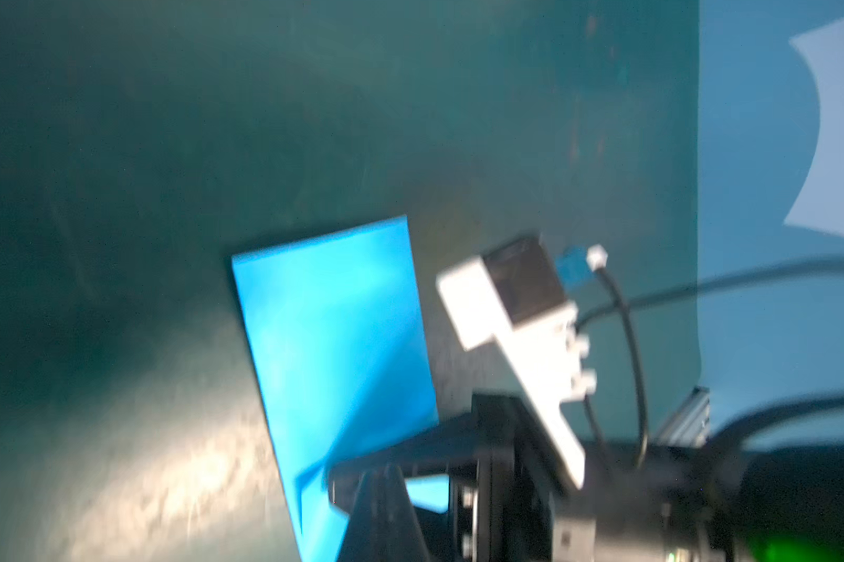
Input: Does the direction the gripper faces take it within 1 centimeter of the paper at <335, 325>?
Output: no
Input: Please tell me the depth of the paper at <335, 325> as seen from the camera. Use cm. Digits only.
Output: 17.4
